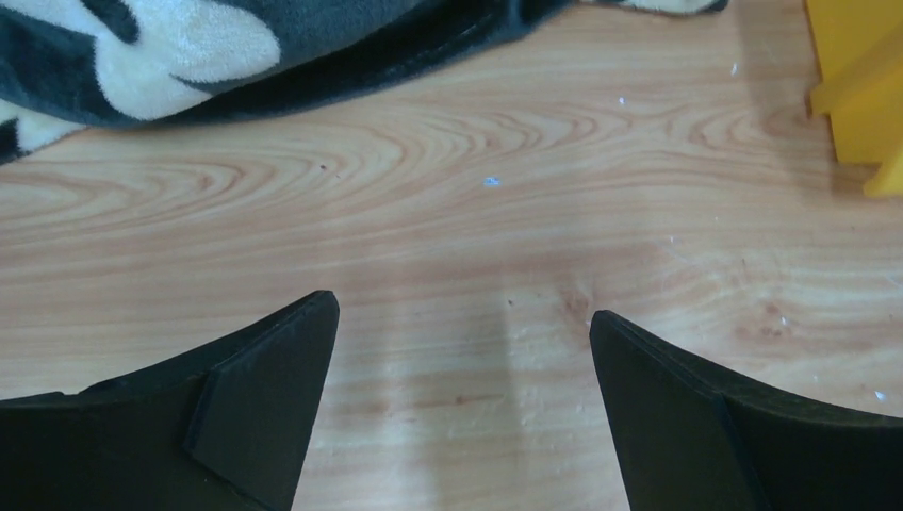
Relative to the gripper, how far over to the left or right is the yellow bin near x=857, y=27? Roughly is fine.
Answer:
18 cm right.
How far to go forward till I'm level with the yellow bin? Roughly is fine.
Answer:
14 cm.
